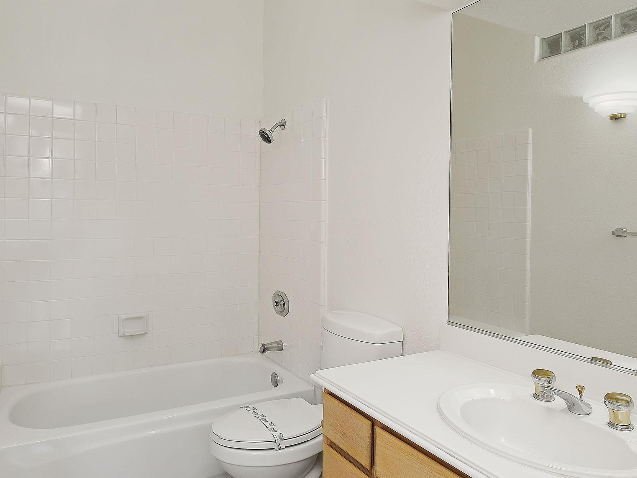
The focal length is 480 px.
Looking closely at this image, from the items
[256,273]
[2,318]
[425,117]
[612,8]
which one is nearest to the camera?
[612,8]

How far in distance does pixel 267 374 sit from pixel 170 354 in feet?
1.86

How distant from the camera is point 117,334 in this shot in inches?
102

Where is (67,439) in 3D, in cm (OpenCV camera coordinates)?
(-99, 78, 188)

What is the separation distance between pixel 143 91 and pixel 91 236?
2.80ft

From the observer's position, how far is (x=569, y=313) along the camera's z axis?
133 centimetres

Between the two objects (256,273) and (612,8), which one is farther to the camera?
(256,273)

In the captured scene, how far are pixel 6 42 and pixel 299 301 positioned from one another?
197cm

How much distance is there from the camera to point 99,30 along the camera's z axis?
248 centimetres

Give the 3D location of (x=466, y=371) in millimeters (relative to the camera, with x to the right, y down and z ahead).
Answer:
(430, 386, 1473)

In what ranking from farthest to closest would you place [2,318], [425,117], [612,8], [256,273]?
[256,273]
[2,318]
[425,117]
[612,8]

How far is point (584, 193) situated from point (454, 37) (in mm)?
712

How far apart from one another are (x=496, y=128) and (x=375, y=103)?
645mm

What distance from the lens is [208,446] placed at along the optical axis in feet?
7.05

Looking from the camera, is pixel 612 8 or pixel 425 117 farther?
pixel 425 117

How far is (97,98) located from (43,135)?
0.34 meters

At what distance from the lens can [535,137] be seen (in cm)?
140

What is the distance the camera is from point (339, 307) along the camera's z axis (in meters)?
2.29

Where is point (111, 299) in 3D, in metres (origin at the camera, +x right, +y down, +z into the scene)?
(-1.13, 0.32, 2.57)

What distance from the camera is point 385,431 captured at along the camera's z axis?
3.79 ft

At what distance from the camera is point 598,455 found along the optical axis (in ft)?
3.55

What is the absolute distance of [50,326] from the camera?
2412 mm

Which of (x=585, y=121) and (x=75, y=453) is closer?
(x=585, y=121)
